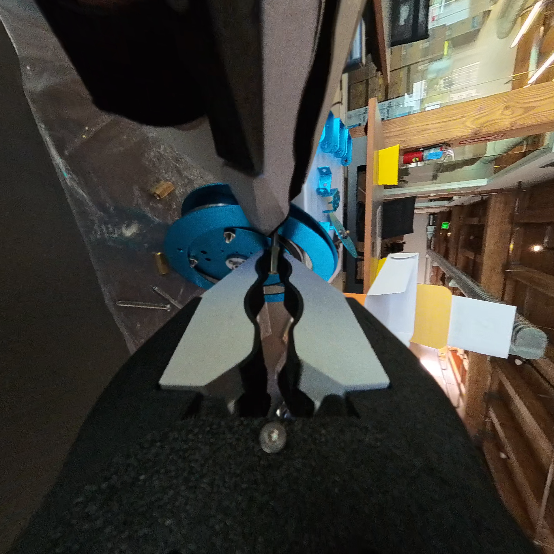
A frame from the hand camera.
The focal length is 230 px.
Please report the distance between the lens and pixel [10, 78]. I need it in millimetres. Roughly 104 millimetres
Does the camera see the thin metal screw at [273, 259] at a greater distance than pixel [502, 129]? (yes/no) No
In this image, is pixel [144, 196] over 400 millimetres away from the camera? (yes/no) No
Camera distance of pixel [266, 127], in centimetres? Roughly 5.9 centimetres
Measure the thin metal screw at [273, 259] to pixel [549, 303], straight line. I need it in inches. Roughly 265.6 inches
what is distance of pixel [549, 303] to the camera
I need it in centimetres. Roughly 441.7 centimetres
